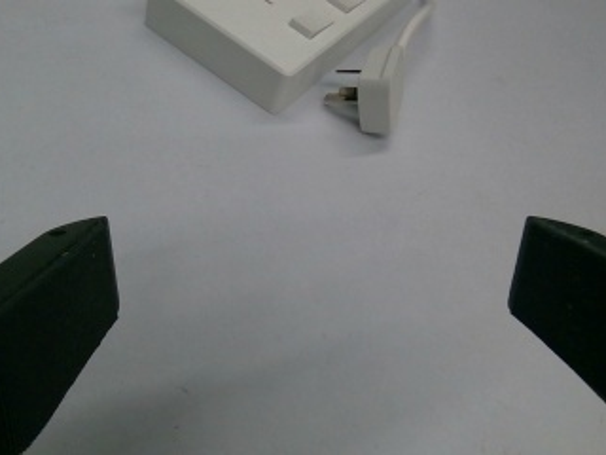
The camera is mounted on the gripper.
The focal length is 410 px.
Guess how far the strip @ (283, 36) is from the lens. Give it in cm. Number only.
20.2
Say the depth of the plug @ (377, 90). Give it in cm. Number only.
19.6
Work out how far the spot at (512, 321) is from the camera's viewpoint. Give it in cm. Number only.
18.5
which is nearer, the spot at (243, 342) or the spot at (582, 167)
spot at (243, 342)
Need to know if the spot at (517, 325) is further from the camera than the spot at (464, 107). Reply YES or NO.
NO
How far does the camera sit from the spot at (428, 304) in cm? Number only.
17.4
